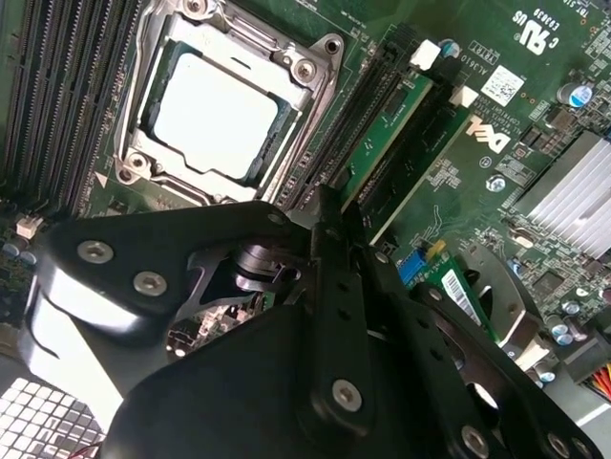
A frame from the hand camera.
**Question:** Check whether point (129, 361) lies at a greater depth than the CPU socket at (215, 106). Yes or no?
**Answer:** No

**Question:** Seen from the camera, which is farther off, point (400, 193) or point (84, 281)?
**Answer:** Point (400, 193)

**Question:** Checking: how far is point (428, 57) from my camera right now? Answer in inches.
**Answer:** 5.1 inches

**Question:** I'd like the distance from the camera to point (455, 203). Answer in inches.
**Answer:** 6.9 inches

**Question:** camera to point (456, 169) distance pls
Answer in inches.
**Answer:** 6.6 inches

